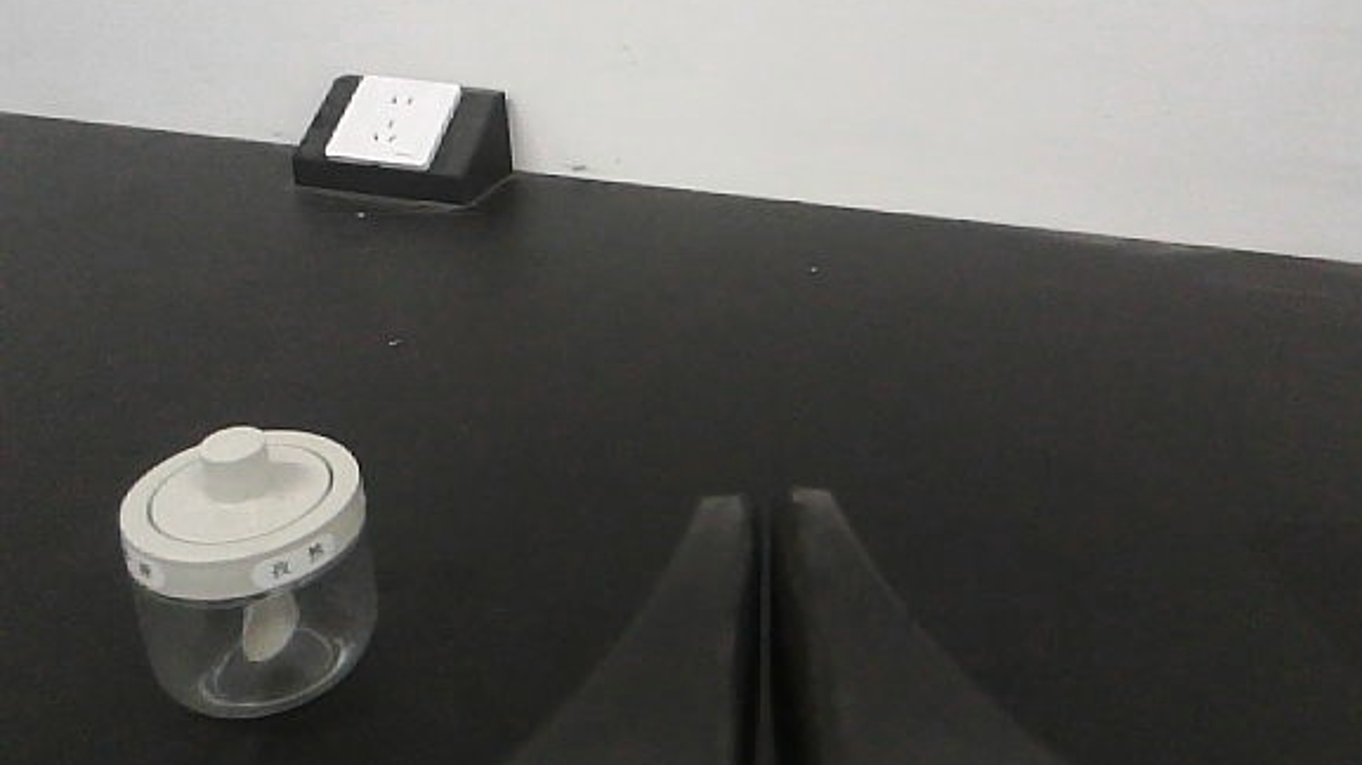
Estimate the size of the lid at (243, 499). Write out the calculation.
True span ≈ 5.9 cm
Endpoints: (243, 428), (243, 596)
Span in pixels = 596 − 428 = 168 px
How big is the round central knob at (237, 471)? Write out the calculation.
True span ≈ 2.6 cm
Endpoints: (228, 428), (243, 499)
Span in pixels = √((243 − 228)² + (499 − 428)²) = 73 px
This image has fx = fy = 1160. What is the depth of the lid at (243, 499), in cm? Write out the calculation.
Depth = focal length × true span / span in pixels = 1160 × 5.9 / 168 = 40.7 cm
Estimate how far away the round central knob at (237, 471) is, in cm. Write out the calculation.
Depth = focal length × true span / span in pixels = 1160 × 2.6 / 73 = 41.3 cm
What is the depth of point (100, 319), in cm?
71.2
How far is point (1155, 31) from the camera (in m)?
0.817
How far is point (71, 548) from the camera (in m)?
0.520
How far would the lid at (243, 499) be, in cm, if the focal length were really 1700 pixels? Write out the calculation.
Depth = focal length × true span / span in pixels = 1700 × 5.9 / 168 = 59.7 cm
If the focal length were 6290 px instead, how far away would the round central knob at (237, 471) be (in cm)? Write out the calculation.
Depth = focal length × true span / span in pixels = 6290 × 2.6 / 73 = 224.0 cm
